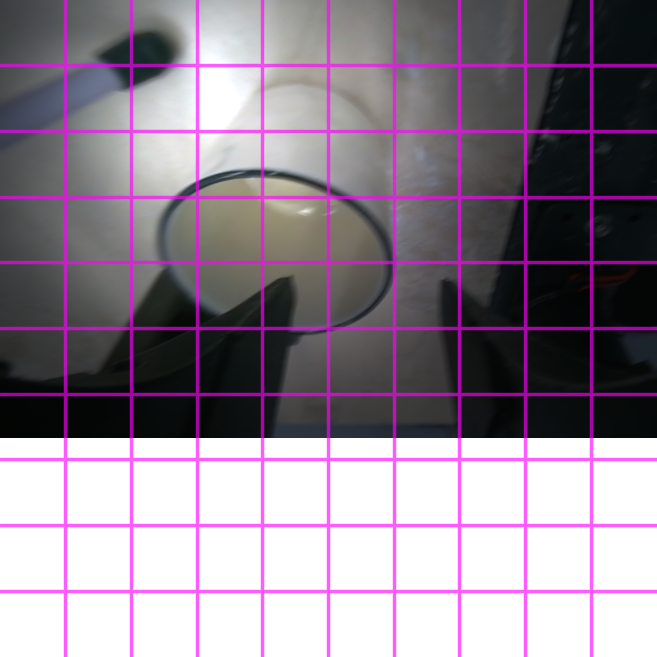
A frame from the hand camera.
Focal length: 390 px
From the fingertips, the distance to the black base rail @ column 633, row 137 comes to 0.164 metres.
